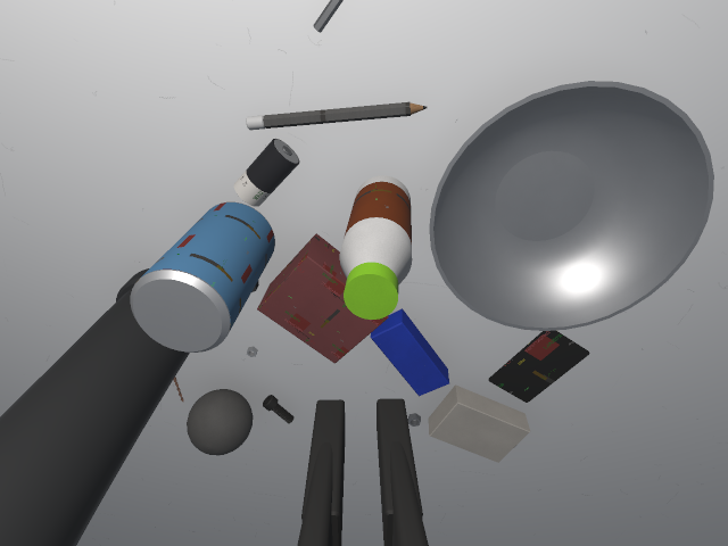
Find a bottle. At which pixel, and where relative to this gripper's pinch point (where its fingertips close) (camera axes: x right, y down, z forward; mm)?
[377,247], offset (8, -53, 136)

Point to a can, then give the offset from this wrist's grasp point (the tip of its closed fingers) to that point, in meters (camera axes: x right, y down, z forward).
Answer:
(204,279), offset (-0.099, -0.035, 0.155)

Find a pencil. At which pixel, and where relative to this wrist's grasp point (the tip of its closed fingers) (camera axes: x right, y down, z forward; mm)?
[333, 115], offset (-21, -153, 202)

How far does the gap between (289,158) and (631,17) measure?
246 mm

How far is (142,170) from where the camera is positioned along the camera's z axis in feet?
1.19

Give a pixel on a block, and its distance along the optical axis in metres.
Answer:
[411,353], 0.409 metres

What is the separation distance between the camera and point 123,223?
1.283 ft

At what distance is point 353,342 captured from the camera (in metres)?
0.38

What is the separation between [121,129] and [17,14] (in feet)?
0.31

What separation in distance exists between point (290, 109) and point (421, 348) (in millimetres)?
234

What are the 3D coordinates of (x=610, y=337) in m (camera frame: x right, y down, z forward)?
(0.230, 0.060, 0.409)

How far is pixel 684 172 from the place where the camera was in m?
0.29

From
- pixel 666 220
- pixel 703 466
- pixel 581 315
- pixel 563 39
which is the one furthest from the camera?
pixel 703 466

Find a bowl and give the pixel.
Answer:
(571, 206)

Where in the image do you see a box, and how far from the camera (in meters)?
(316, 302), 0.365 meters

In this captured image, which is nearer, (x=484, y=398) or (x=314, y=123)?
(x=314, y=123)

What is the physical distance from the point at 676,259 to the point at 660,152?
0.249ft

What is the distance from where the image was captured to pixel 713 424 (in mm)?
454

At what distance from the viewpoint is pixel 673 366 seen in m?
0.42

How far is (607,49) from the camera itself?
0.29 metres

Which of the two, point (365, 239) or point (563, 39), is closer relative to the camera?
point (365, 239)

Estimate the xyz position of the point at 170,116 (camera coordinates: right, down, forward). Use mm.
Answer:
(-150, -121, 339)

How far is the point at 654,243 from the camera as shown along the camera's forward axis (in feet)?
1.06
